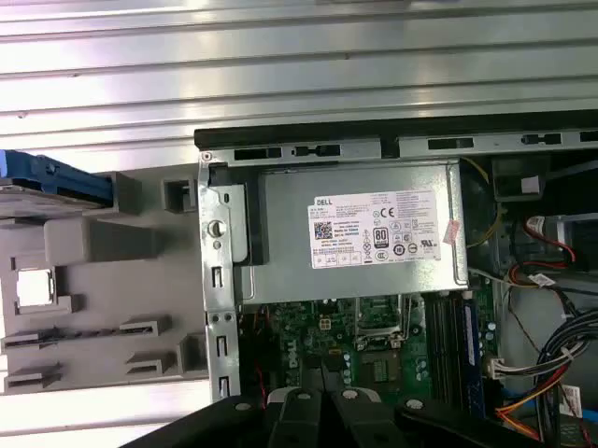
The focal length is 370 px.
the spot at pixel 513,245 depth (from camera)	31.2cm
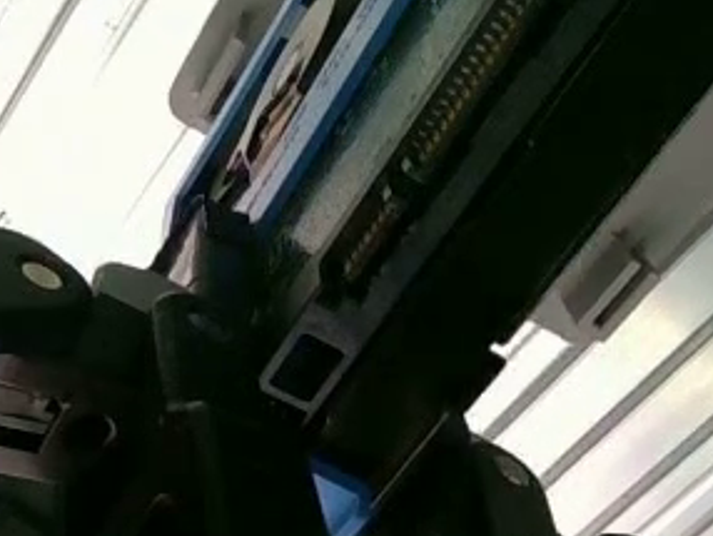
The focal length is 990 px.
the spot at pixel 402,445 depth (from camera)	12.8cm
